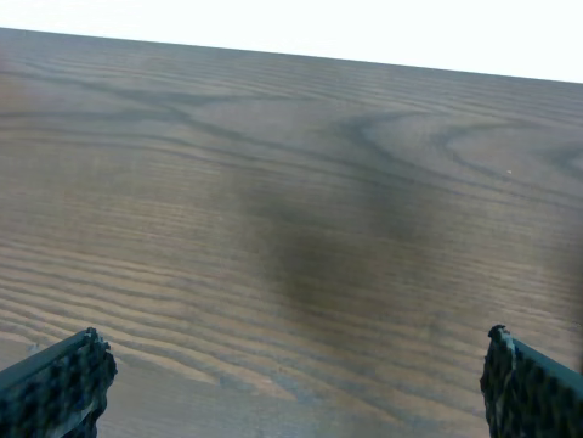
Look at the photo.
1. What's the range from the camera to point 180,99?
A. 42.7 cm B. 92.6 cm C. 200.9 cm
A.
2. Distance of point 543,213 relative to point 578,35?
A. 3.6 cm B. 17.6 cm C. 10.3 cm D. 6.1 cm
B.
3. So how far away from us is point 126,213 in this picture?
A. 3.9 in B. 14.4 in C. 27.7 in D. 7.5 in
B.
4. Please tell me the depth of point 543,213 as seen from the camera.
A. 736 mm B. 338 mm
B.
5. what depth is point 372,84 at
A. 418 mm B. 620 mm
A.
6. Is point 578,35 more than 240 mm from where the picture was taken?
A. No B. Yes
B.
